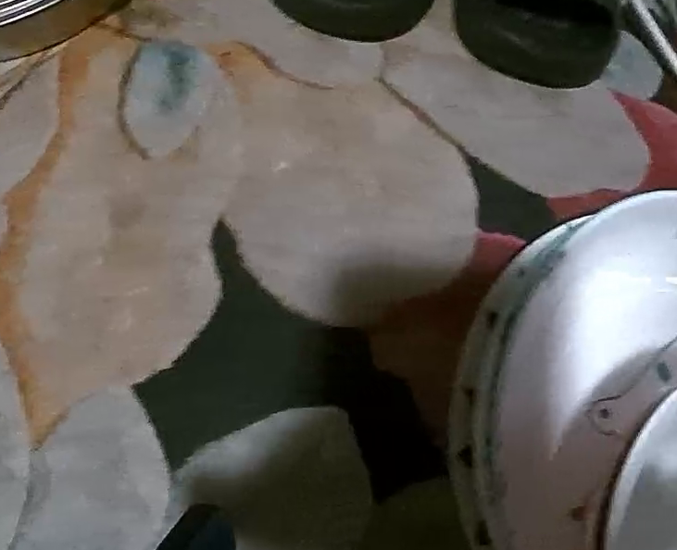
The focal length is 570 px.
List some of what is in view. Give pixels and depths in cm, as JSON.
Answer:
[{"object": "large plate", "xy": [659, 309], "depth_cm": 19.8}]

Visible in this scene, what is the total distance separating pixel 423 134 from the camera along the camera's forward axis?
25.8cm

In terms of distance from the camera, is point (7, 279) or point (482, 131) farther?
point (482, 131)

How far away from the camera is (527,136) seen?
0.869 ft

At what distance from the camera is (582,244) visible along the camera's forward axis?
178mm

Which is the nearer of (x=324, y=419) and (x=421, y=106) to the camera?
(x=324, y=419)

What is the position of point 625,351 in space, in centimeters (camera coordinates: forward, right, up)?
(19.3, 10.7, -2.7)

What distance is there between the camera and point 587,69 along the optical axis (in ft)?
0.893

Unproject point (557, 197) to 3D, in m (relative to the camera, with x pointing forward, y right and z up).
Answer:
(0.253, 0.101, 0.038)

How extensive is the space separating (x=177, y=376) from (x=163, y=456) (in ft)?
0.099

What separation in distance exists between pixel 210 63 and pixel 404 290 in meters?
0.148

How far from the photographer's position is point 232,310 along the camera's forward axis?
21.8cm

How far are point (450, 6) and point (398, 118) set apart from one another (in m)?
0.093

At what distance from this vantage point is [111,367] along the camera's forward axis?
8.08 inches

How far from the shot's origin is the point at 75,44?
0.263 metres

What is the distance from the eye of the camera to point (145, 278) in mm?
220

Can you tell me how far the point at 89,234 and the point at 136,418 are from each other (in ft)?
0.259

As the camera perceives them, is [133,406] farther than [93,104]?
No
